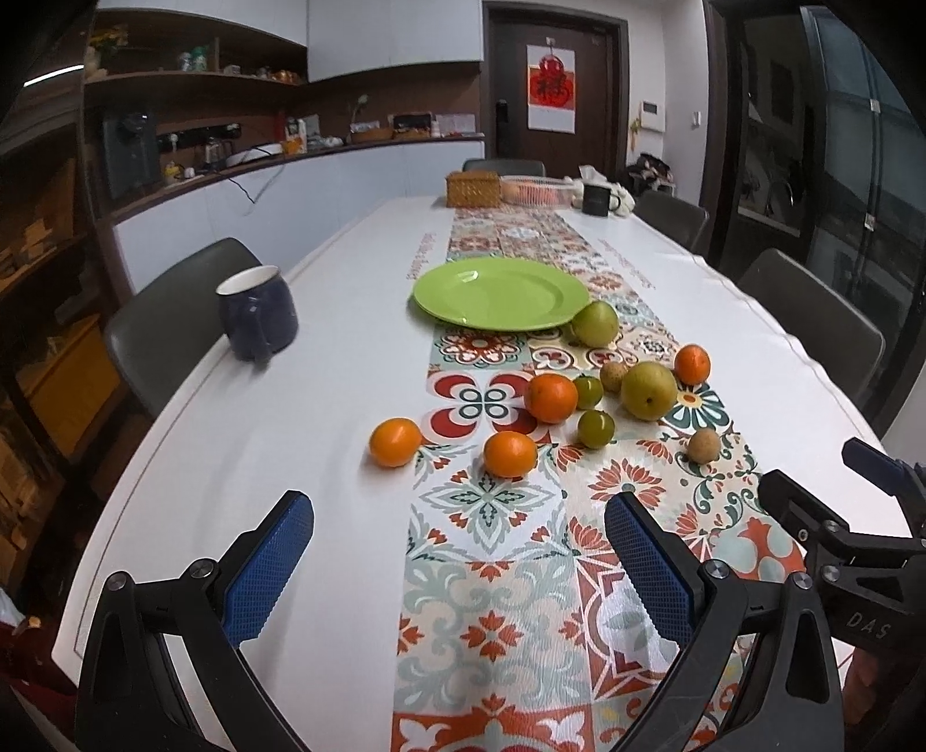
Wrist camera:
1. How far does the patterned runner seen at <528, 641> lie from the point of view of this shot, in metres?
approx. 0.151 m
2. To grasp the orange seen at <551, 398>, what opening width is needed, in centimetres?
approx. 4.0 cm
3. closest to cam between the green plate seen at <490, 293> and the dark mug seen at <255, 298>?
the dark mug
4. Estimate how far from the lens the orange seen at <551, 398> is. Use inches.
approx. 10.0 in
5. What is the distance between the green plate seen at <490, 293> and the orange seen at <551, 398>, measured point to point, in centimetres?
approx. 23.6 cm
